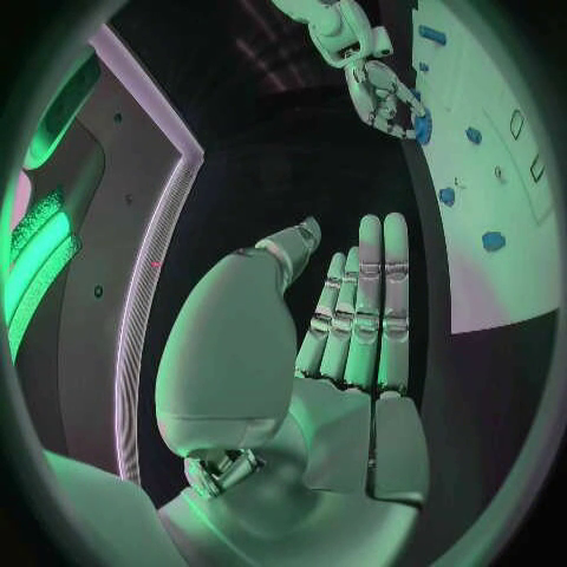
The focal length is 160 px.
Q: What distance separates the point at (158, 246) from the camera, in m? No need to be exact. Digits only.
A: 1.01
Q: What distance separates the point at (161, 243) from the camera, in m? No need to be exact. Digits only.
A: 1.03
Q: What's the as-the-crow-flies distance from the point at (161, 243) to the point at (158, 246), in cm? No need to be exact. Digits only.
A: 3
